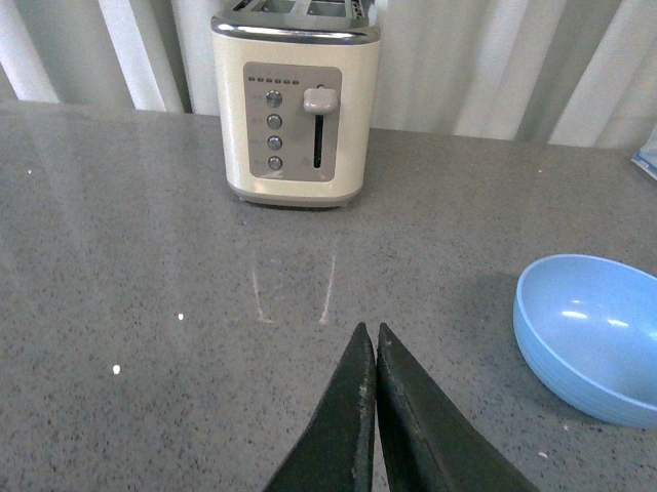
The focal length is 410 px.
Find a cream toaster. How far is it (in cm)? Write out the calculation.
Pixel: (298, 60)
Edge pixels: (220, 103), (372, 103)
Size in pixels = 372 - 220 = 152 px
True size ~ 14.2 cm
Depth = focal length * true size / size in pixels = 410 * 14.2 / 152 = 38.3 cm
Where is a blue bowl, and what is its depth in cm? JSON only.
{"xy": [585, 310], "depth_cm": 33.2}
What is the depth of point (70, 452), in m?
0.239
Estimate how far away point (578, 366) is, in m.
0.305
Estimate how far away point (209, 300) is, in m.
0.353
